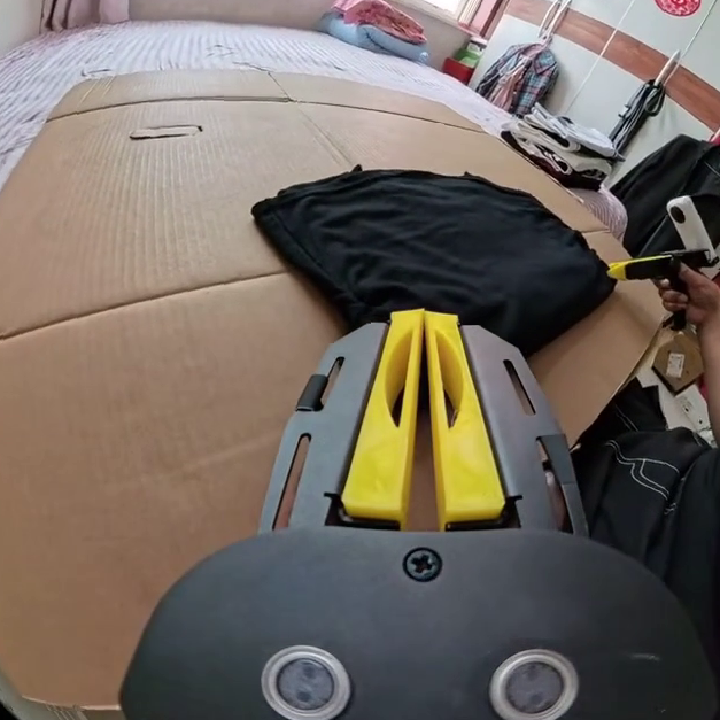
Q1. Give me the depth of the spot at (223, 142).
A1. Depth: 45 cm.

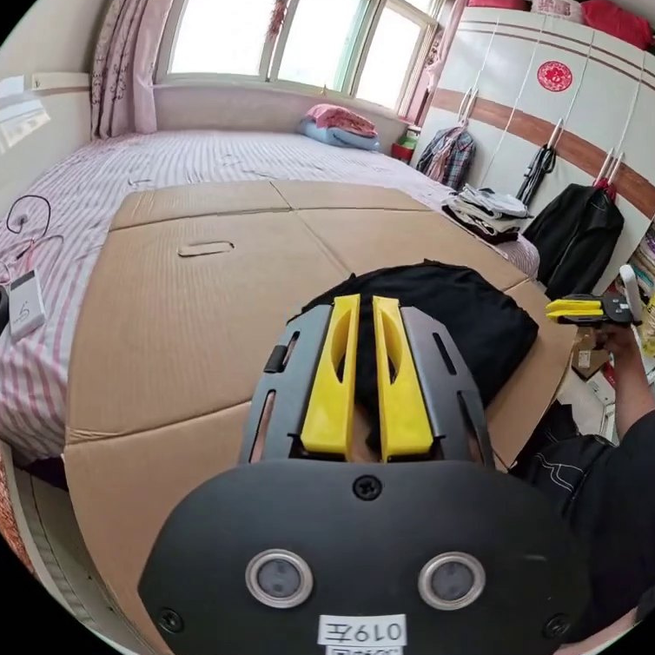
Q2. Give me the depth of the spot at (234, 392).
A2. Depth: 34 cm.

